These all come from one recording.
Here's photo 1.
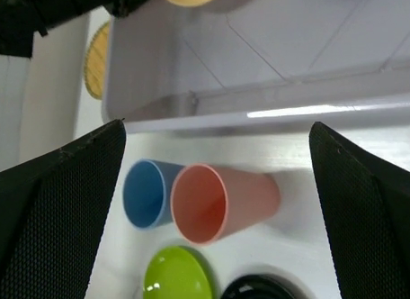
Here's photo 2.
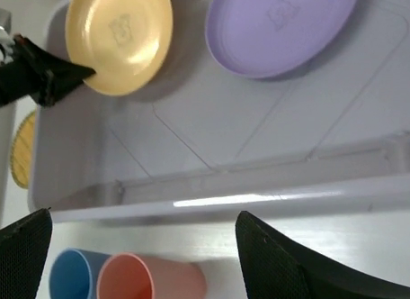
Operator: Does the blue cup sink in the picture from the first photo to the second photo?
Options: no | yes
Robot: yes
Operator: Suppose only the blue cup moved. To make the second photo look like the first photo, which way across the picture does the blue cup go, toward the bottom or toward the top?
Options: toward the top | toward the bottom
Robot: toward the top
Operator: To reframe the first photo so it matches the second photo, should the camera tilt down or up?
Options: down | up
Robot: up
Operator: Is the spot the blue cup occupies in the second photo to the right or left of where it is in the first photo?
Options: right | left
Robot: left
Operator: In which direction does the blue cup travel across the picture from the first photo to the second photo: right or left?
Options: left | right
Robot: left
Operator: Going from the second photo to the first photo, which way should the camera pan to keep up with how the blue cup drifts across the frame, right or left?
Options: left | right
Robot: right
